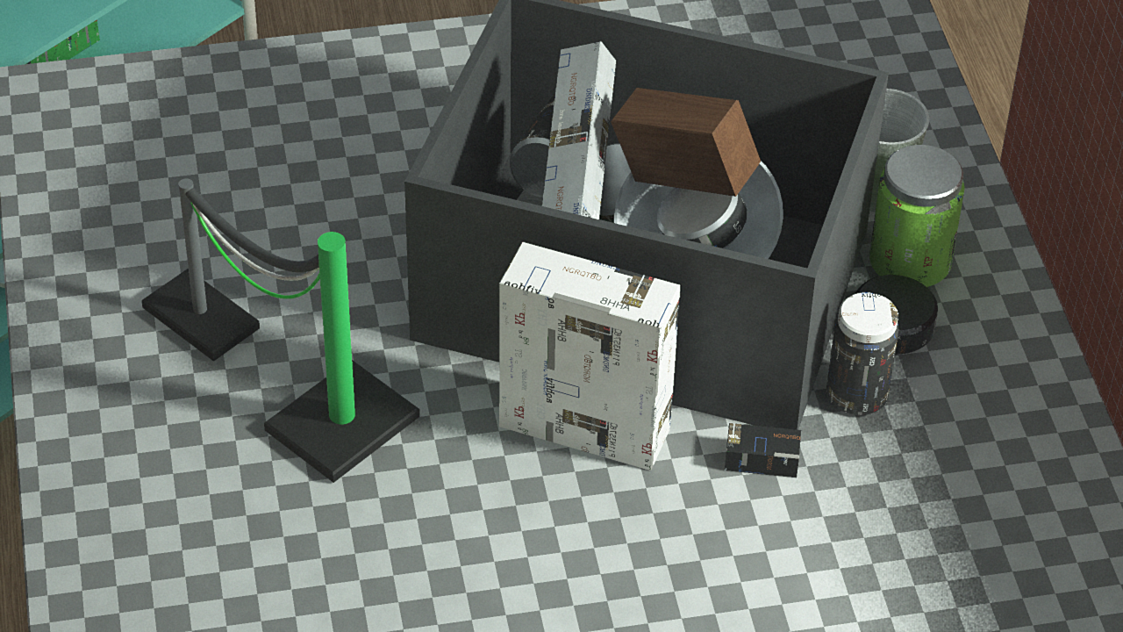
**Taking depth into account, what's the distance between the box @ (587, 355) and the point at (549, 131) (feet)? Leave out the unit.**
0.9

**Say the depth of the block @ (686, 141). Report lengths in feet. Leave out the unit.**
8.6

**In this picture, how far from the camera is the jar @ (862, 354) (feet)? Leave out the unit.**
8.6

